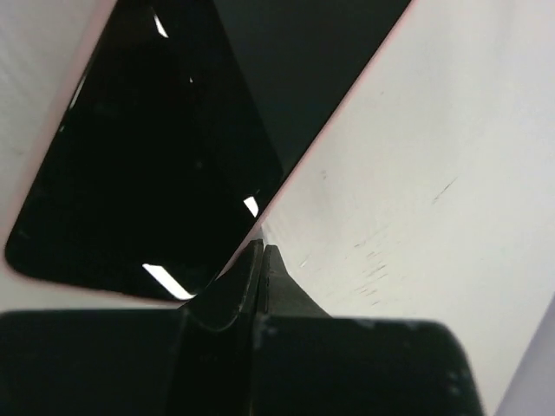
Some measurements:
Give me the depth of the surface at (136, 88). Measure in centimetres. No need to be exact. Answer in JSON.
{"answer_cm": 9}
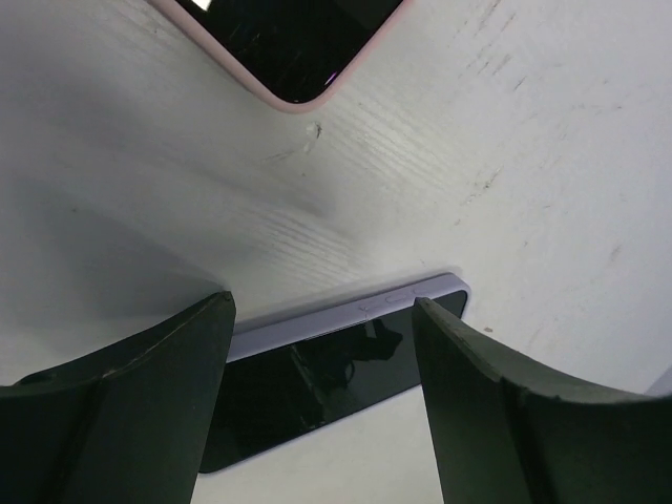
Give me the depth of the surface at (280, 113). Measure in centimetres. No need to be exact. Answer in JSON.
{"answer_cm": 13}
